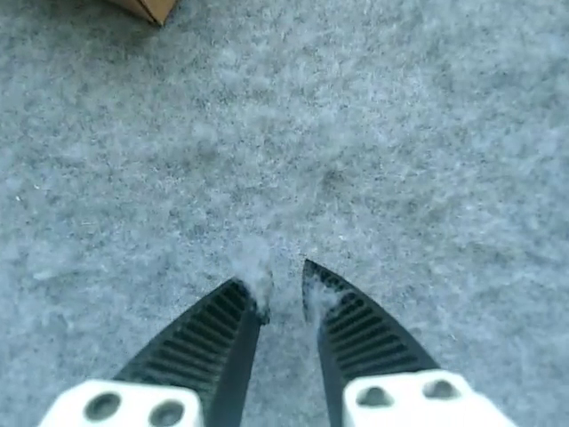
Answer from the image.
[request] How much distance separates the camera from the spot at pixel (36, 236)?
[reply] Close to 0.147 m.
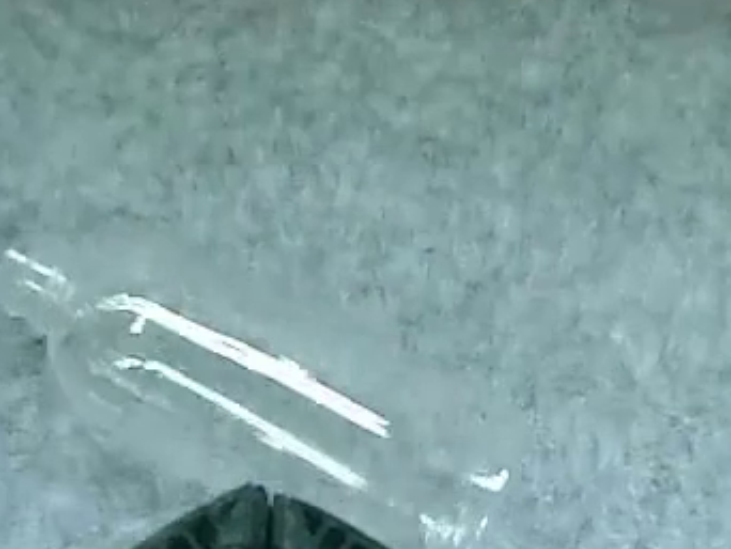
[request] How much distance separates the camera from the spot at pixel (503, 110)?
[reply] Close to 0.246 m.
